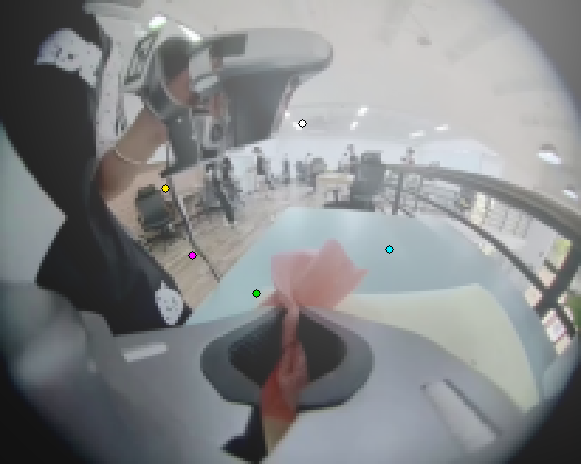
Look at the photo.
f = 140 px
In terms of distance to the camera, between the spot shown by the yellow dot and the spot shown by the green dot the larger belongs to the spot shown by the yellow dot.
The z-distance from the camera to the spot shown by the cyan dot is 1.1 feet.
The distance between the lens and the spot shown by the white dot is 16.5 feet.
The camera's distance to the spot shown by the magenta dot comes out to 5.6 feet.
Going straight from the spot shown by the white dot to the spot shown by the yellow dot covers 19.0 feet.
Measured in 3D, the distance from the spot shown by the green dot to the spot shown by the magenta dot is 6.6 feet.
